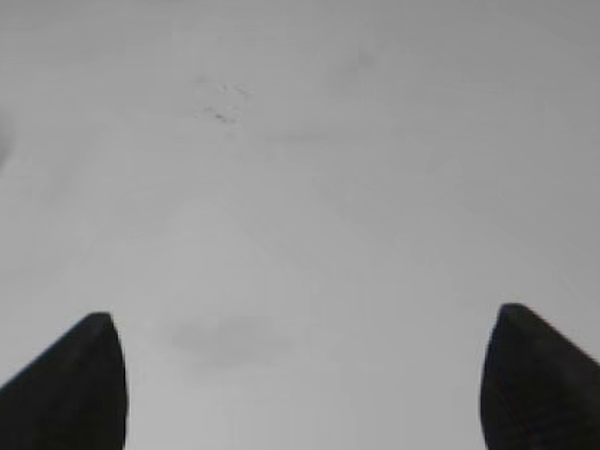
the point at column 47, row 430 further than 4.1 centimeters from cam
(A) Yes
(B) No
(A) Yes
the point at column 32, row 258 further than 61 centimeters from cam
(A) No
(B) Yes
(A) No
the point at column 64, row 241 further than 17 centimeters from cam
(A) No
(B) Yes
(B) Yes
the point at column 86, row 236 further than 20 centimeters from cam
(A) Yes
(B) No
(A) Yes
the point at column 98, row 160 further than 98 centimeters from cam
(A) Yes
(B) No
(B) No
